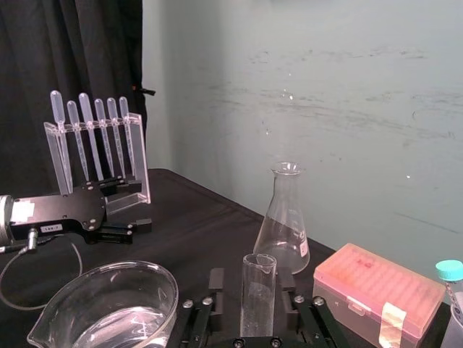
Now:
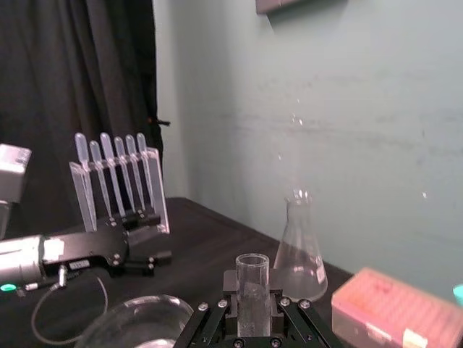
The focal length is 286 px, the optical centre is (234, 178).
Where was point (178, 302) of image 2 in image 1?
[157, 268]
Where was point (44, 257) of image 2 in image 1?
[11, 219]
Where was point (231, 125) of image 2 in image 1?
[219, 97]
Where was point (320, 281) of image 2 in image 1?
[302, 255]
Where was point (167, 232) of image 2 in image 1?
[148, 202]
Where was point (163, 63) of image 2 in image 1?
[150, 27]
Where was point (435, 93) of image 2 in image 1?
[430, 74]
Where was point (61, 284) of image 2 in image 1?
[30, 247]
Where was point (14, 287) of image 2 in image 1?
out of view
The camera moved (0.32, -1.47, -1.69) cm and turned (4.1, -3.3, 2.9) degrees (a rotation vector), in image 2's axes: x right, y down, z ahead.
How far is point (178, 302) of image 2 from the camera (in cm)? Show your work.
Same point in image 1: (157, 268)
Lens distortion: small
Without the rotation = (157, 268) rotated by (-4.1, 3.3, -2.9) degrees = (178, 293)
Disparity in y = 293 − 302 = -9 px, too small to triangulate
Estimated depth ≈ 25.4 cm
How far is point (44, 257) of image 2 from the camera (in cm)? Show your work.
Same point in image 1: (11, 219)
Lens distortion: small
Without the rotation = (11, 219) rotated by (-4.1, 3.3, -2.9) degrees = (36, 249)
Disparity in x = 36 − 44 = -8 px, too small to triangulate
Estimated depth ≈ 33.3 cm
